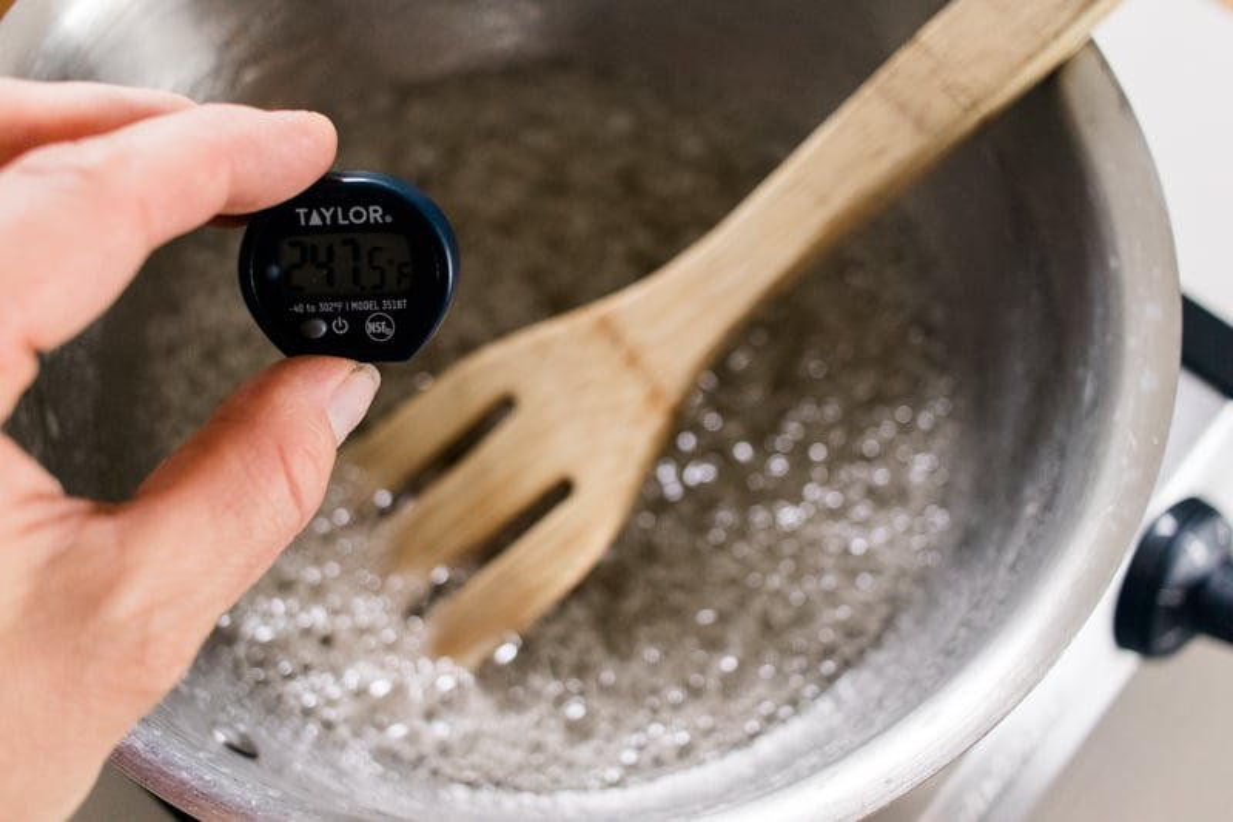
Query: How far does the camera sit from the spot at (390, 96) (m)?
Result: About 0.444 meters.
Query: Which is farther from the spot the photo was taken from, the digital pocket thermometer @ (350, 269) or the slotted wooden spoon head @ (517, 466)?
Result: The slotted wooden spoon head.
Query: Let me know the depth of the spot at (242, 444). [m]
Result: About 0.276 meters.
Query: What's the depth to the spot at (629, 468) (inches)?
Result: About 15.5 inches.
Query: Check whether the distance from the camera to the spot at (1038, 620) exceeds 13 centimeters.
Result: Yep.
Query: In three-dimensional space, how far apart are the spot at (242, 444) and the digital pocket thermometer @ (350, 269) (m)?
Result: About 0.054 meters.
